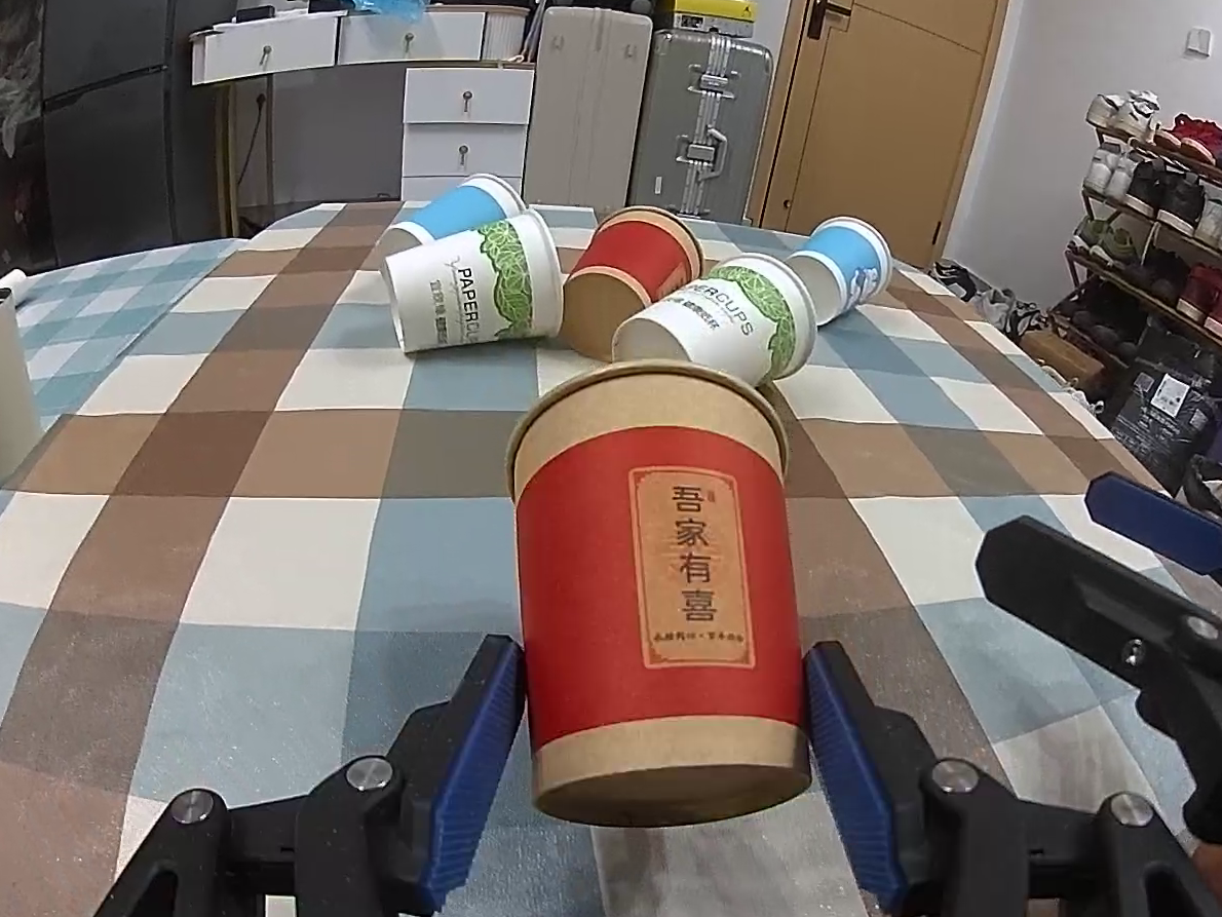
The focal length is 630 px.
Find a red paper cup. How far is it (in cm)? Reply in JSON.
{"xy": [657, 601], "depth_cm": 10.8}
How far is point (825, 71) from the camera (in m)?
2.026
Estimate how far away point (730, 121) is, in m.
1.593
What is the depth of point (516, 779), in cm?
15.3
